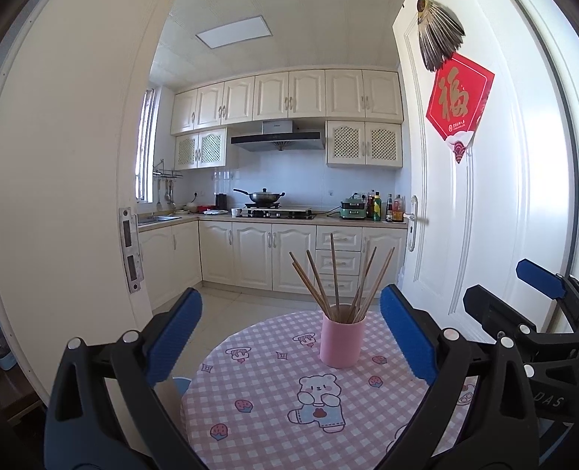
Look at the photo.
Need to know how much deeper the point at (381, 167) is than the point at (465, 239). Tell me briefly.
The point at (381, 167) sits 154 centimeters further back.
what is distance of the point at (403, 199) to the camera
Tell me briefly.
194 centimeters from the camera.
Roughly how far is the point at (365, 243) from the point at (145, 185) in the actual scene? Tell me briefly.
~234 centimeters
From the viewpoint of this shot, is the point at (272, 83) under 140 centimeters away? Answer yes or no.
No.
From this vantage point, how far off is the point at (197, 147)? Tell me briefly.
Estimated at 240 centimeters.
